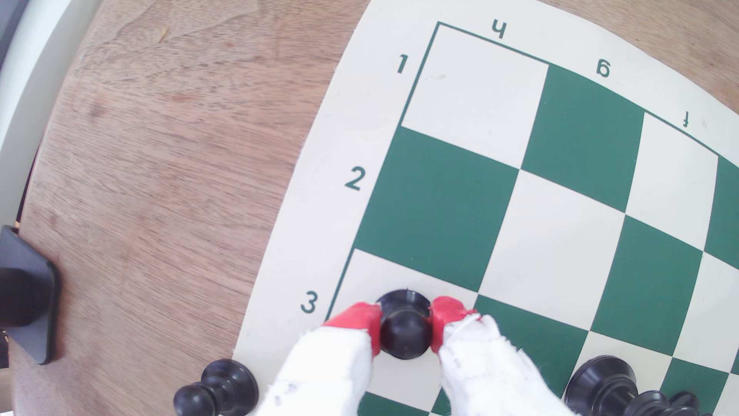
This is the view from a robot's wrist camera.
**Depth reading at the spot at pixel (161, 102)?
(A) 14.0 cm
(B) 27.6 cm**
A

**Depth reading at the spot at pixel (124, 200)?
(A) 6.8 cm
(B) 13.8 cm**
B

**Depth reading at the spot at pixel (444, 242)?
(A) 13.1 cm
(B) 21.3 cm
(C) 34.5 cm**
A

**Depth reading at the spot at pixel (425, 37)?
(A) 8.4 cm
(B) 13.8 cm**
B

**Depth reading at the spot at pixel (20, 242)?
(A) 8.5 cm
(B) 13.4 cm
(C) 21.1 cm
(D) 33.2 cm**
B

**Depth reading at the spot at pixel (525, 349)?
(A) 12.8 cm
(B) 37.5 cm
(C) 64.3 cm
(D) 21.9 cm**
A

**Estimate the true distance between the spot at pixel (425, 37) and the spot at pixel (444, 242).
(A) 1.5 cm
(B) 0.7 cm
(C) 6.3 cm
(D) 3.0 cm**
C

**Depth of the spot at pixel (212, 122) from the viewer?
(A) 13.9 cm
(B) 28.5 cm**
A

